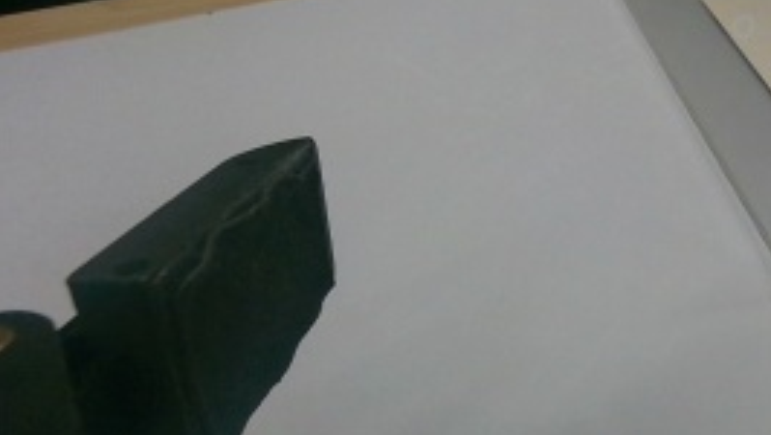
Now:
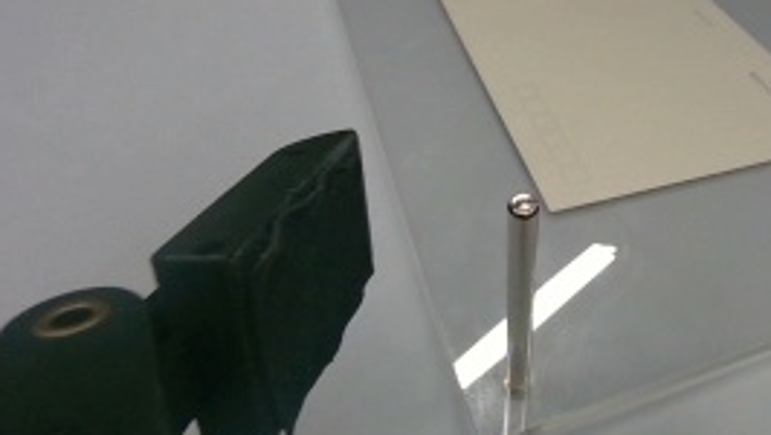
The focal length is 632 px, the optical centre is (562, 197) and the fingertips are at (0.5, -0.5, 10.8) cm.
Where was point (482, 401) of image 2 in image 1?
out of view
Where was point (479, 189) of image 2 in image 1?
out of view
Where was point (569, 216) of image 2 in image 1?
out of view
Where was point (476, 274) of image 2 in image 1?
out of view
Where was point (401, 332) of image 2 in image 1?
[734, 249]
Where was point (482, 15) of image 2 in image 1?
[755, 35]
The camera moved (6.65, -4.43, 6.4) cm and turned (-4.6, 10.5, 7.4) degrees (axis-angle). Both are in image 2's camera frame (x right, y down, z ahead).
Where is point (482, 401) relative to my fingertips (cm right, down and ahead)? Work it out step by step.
In image 1: out of view, so can't triangulate
Depth by eye ~ 16.1 cm
Right of the camera = (x - centre x) * depth / focal length = (482 - 562) * 16.1 / 632 = -2.0 cm
Down from the camera = (y - centre y) * depth / focal length = (401 - 197) * 16.1 / 632 = 5.2 cm
From the fingertips = (right, down, depth) - fingertips = (-2.0, 5.2, 16.1) - (0.5, -0.5, 10.8) = (-2.5, 5.7, 5.3) cm
Between the fingers? no
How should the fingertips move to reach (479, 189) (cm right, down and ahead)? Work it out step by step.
In image 1: out of view, so can't triangulate
Depth by eye ~ 21.5 cm
Right of the camera = (x - centre x) * depth / focal length = (479 - 562) * 21.5 / 632 = -2.8 cm
Down from the camera = (y - centre y) * depth / focal length = (189 - 197) * 21.5 / 632 = -0.3 cm
From the fingertips = (right, down, depth) - fingertips = (-2.8, -0.3, 21.5) - (0.5, -0.5, 10.8) = (-3.3, 0.2, 10.7) cm
Between the fingers? no
